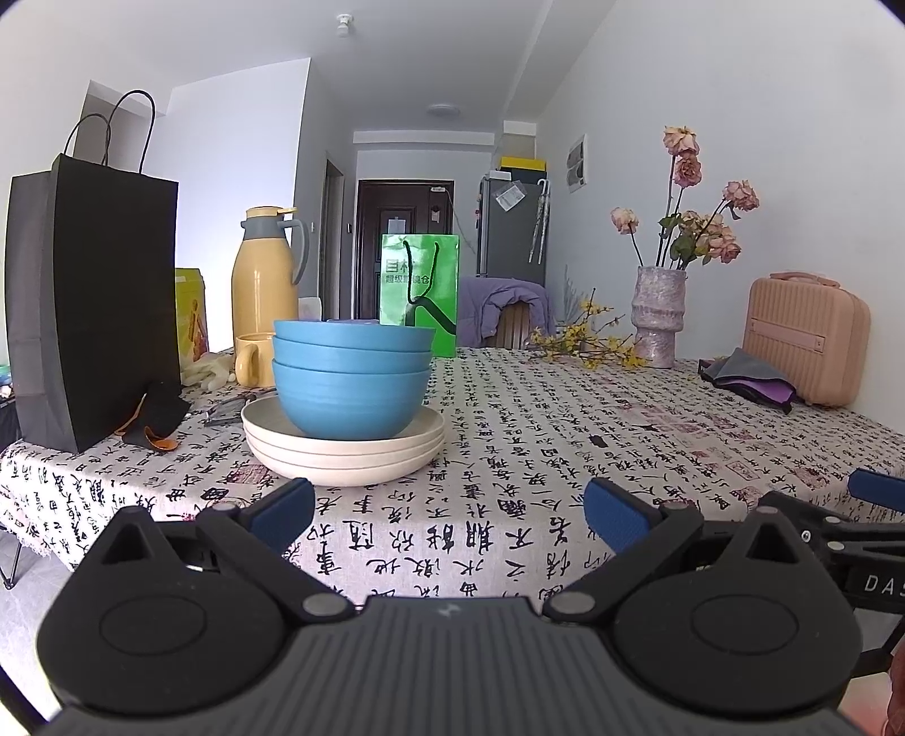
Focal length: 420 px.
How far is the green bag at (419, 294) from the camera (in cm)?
93.4
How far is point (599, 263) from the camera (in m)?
2.270
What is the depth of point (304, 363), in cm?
32.0
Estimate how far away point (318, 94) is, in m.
2.906
